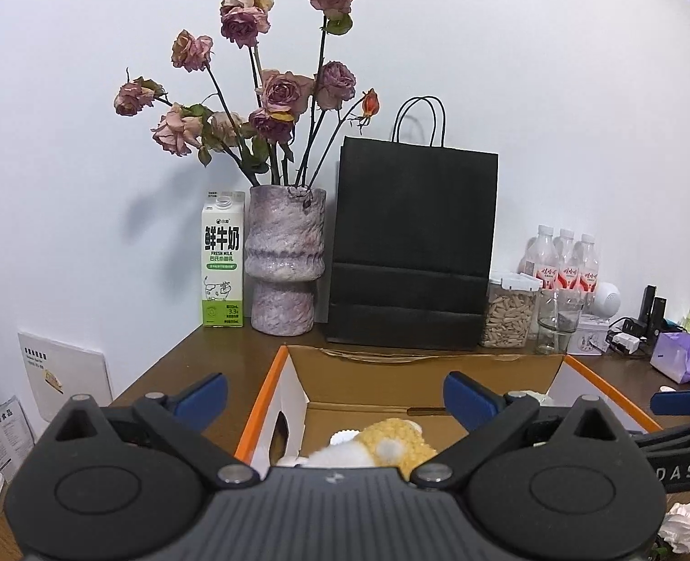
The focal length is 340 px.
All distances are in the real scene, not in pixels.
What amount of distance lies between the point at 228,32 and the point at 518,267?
0.649 m

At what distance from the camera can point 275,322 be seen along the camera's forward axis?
54.0 centimetres

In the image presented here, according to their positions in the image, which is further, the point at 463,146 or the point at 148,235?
the point at 148,235

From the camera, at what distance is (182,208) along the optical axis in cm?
62.0

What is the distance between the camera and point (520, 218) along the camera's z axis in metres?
0.608

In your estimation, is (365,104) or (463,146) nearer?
(365,104)

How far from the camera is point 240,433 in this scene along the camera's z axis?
289 millimetres

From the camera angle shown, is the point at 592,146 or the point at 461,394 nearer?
the point at 461,394

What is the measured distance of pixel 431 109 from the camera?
0.573 m

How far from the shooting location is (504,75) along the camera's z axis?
0.549 metres

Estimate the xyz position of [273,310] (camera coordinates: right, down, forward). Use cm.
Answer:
(-11.5, 4.8, 53.7)

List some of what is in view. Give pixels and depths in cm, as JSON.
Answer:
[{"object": "white plush", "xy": [339, 457], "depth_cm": 19.7}, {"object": "cardboard box", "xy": [430, 366], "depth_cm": 33.5}]

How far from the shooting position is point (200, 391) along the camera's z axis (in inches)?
4.56

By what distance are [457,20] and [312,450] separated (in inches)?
30.96

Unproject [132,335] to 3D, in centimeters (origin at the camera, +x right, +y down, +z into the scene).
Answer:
(-49.6, 12.6, 67.5)

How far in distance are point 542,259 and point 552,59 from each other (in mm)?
462

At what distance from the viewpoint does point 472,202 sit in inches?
19.42

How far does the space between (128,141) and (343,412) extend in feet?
2.295
